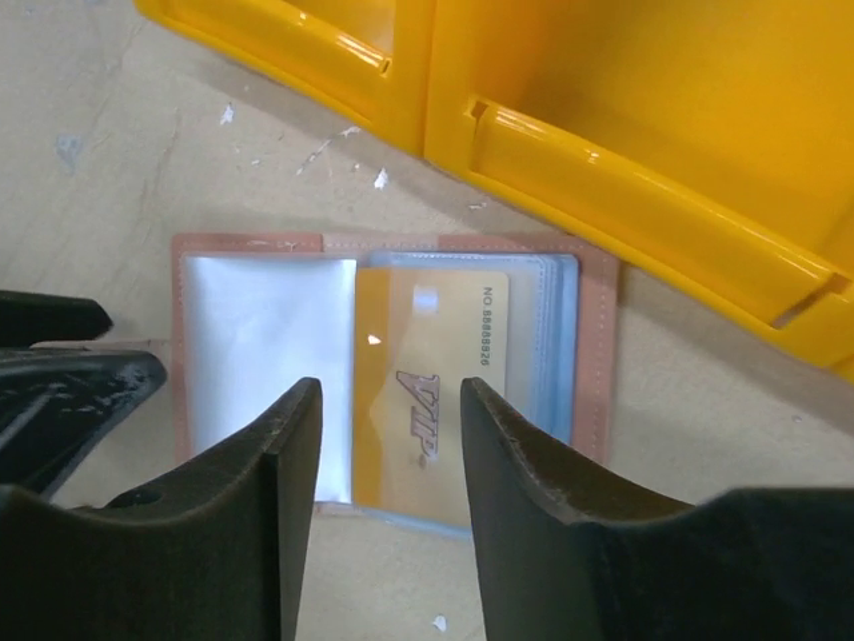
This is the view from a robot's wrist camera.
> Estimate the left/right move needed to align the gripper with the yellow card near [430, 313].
right: 1.3 centimetres
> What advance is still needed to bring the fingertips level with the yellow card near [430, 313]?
4.2 centimetres
